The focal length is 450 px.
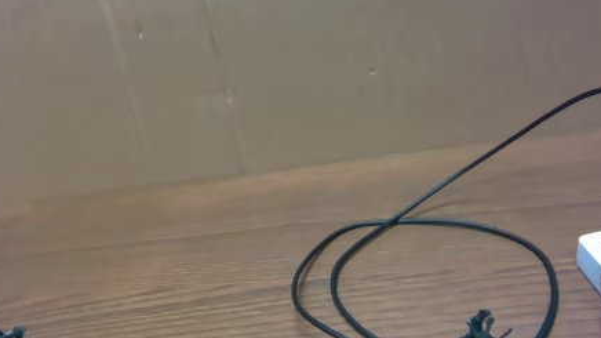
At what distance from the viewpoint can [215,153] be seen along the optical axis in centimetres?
65.0

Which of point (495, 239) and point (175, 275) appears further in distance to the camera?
point (175, 275)

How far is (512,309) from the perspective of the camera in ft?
1.112

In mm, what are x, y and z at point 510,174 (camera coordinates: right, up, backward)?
(225, -7, -518)

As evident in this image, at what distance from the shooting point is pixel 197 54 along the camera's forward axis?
0.596m

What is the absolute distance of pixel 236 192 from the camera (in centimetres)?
60.1

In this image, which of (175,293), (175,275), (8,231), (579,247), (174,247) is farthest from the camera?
(8,231)

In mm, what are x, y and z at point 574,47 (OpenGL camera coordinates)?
(308, 138, -560)

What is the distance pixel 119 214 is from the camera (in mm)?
604

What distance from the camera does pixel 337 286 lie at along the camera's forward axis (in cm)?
39.2

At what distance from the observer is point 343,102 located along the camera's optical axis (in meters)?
0.605

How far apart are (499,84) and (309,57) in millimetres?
232

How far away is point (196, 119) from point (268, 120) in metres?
0.104

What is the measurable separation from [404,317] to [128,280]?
0.918ft

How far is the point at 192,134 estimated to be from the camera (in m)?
0.642

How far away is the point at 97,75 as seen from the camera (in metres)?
0.618

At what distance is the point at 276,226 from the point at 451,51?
0.981ft

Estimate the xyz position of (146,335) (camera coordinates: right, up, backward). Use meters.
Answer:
(-0.134, -0.146, -0.370)

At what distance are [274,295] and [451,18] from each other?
0.384m

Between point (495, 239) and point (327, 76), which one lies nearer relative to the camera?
point (495, 239)

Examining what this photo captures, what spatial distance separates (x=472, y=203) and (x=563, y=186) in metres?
0.088

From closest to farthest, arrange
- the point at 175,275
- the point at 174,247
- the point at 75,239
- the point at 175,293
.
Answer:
the point at 175,293, the point at 175,275, the point at 174,247, the point at 75,239

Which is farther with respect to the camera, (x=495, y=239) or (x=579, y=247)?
(x=495, y=239)
